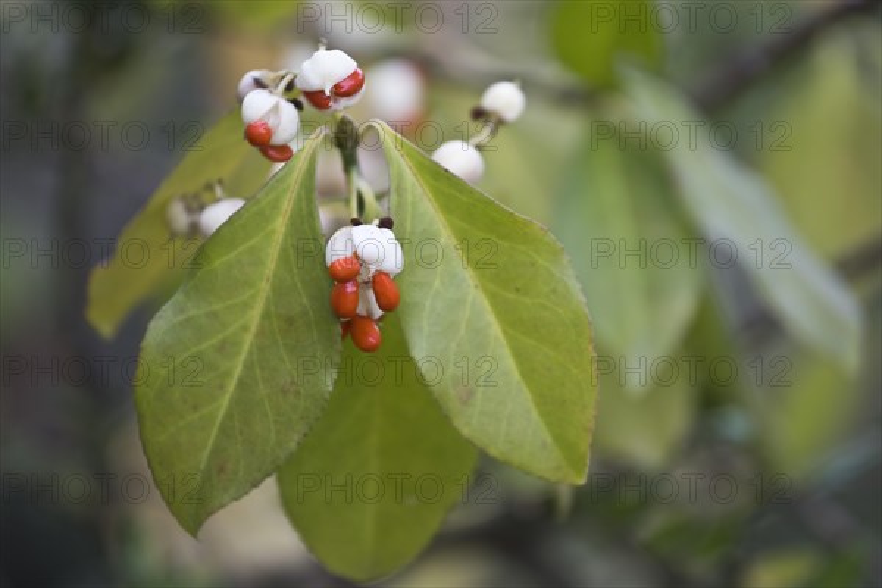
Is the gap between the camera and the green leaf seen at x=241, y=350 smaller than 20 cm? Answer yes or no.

No.

